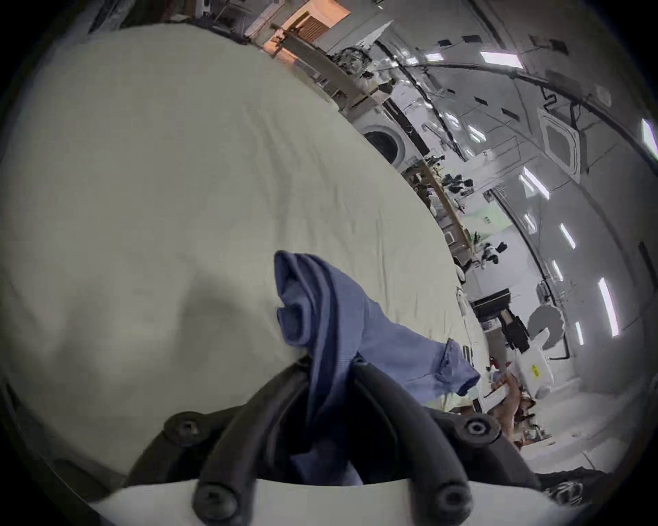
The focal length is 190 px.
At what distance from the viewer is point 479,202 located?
5.591 meters

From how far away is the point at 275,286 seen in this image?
0.606 ft

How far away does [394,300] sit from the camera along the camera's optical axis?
35.9 cm

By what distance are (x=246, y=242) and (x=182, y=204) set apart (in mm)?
73

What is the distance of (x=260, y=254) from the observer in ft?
0.611

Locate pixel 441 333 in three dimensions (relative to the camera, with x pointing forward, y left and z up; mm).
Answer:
(498, -334, -210)

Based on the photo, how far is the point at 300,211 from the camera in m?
0.255

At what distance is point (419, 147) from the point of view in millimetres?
1291

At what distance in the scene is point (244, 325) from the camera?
14.9 cm

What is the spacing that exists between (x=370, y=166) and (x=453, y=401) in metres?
0.815

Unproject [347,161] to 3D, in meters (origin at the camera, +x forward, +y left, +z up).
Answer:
(0.470, -0.048, 0.269)

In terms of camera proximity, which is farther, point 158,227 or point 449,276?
point 449,276

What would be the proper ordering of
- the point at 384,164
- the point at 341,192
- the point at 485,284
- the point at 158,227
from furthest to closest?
the point at 485,284
the point at 384,164
the point at 341,192
the point at 158,227

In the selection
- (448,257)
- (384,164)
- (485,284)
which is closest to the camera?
(384,164)

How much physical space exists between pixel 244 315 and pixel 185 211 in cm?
10.7

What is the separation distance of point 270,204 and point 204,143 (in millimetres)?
117

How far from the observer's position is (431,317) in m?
0.480

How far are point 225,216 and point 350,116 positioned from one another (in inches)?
62.44

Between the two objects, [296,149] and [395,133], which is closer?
[296,149]

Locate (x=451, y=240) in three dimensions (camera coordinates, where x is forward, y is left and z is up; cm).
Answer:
(400.6, -286.6, 54.0)

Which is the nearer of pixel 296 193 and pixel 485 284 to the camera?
pixel 296 193

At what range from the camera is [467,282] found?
4113 mm

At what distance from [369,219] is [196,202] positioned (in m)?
0.338
